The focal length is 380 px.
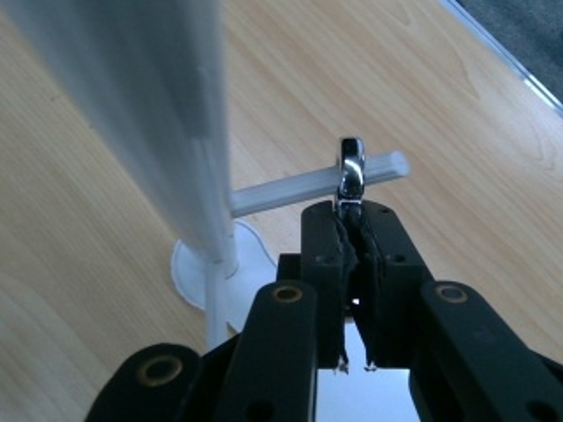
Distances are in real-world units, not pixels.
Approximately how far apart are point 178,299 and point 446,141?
0.735 ft

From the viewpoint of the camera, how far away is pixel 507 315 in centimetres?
25.4

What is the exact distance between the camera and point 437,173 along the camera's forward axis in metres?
0.278

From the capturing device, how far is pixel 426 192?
27.4 cm

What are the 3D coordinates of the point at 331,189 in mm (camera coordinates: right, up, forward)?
(12, 5, 86)

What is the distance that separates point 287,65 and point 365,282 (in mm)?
241

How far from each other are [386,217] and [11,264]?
0.235 meters

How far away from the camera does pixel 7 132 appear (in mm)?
258

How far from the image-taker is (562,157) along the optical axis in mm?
293

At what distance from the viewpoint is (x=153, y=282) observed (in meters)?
0.241

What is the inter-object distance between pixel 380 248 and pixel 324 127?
8.26 inches

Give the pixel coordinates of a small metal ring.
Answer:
(350, 166)

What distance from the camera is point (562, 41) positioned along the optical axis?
1127 millimetres

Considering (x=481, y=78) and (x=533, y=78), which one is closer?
(x=481, y=78)

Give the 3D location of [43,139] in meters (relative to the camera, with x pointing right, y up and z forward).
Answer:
(-0.154, 0.046, 0.259)

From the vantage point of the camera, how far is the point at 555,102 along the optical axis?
1067mm

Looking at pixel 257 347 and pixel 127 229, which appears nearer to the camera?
pixel 257 347

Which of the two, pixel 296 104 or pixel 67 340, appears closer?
pixel 67 340
